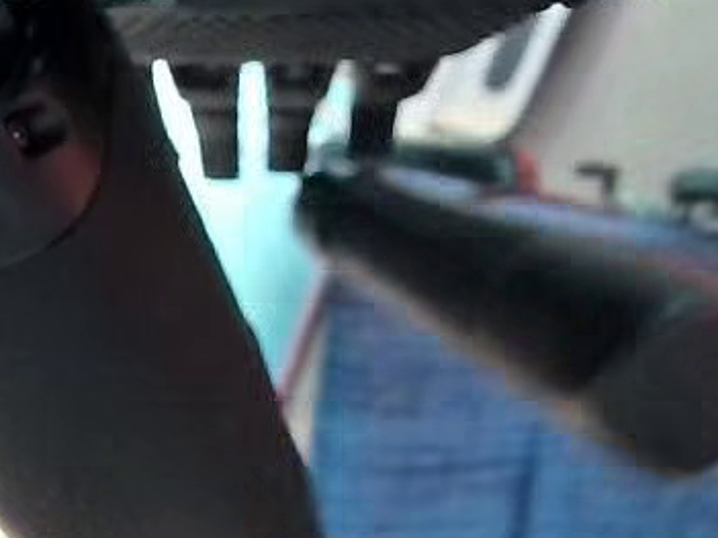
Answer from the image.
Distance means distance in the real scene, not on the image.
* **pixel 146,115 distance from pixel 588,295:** 4.7 centimetres
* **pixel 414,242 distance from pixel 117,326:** 4.1 centimetres
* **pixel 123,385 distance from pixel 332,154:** 7.1 centimetres
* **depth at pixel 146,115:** 5.7 centimetres
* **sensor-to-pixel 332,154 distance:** 12.0 centimetres
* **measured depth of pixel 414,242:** 8.4 centimetres
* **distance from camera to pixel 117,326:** 5.7 centimetres
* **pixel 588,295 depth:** 6.7 centimetres
